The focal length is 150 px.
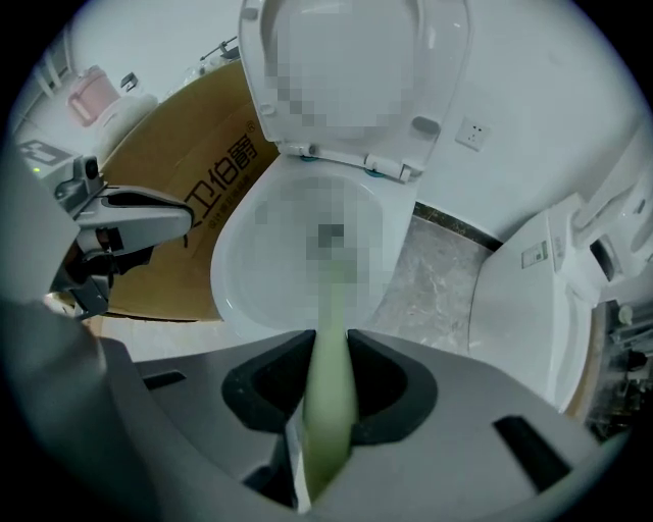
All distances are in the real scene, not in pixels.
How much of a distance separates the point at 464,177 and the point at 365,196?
0.43m

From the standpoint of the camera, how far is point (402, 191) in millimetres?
283

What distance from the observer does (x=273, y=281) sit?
0.38 metres

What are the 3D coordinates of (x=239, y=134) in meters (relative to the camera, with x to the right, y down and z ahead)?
(-0.245, -0.334, 0.317)

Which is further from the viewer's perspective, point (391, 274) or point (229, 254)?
point (229, 254)

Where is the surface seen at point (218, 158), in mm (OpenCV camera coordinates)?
(-284, -252, 305)

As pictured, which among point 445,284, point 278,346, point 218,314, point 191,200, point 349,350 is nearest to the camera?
point 278,346

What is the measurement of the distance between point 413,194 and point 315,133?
0.777 ft

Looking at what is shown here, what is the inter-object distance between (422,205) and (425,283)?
0.35 m

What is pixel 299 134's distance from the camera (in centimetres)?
28.0

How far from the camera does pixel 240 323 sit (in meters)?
0.24

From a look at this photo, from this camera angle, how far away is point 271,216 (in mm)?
395

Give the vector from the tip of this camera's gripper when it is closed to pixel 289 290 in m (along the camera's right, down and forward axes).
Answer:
(-0.097, 0.032, 0.277)

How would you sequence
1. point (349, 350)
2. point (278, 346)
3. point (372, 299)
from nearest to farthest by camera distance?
point (278, 346) < point (349, 350) < point (372, 299)

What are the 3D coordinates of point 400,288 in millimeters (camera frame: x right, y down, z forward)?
(298, 131, 611)

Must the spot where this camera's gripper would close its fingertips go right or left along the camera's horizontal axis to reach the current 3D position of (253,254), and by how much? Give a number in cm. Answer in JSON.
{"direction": "left", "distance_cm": 18.7}

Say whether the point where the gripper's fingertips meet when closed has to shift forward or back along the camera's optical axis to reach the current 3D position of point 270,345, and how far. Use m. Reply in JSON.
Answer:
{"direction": "back", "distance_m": 0.030}

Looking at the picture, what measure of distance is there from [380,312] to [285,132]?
2.185 feet

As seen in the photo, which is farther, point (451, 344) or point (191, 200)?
point (451, 344)

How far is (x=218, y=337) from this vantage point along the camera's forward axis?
2.118 ft

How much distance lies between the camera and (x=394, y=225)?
0.866ft

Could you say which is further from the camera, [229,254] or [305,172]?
[305,172]

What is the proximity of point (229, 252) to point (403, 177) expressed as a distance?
387mm

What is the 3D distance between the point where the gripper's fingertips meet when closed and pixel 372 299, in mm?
144

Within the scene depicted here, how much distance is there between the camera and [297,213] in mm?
435

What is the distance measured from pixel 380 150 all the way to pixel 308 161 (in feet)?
0.58

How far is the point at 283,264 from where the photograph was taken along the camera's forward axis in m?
0.42
